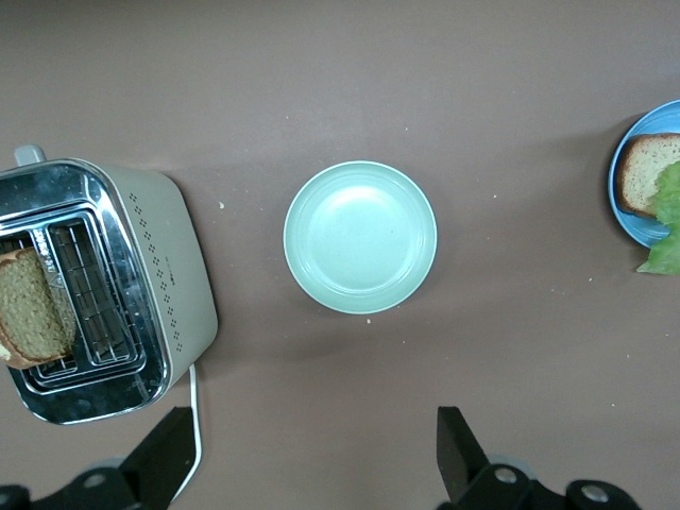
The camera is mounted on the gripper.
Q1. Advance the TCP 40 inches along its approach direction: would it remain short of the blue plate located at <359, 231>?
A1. no

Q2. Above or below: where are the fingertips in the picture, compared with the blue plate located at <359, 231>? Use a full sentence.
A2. The fingertips appear below the blue plate located at <359, 231> in the picture.

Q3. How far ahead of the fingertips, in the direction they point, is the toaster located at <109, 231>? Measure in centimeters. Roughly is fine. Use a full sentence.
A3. The forward offset of the toaster located at <109, 231> from the gripper's fingertips along the gripper's pointing direction is 21 centimeters.

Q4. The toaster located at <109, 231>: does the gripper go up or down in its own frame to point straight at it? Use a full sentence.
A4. In the gripper frame, pointing straight at the toaster located at <109, 231> requires the gripper to move up.

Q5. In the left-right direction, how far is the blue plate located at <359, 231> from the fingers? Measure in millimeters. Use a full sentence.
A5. The lateral shift required before the jaws line up with the blue plate located at <359, 231> is 31 millimeters to the right.

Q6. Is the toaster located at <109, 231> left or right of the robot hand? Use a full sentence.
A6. Relative to the gripper, the toaster located at <109, 231> is on the left.

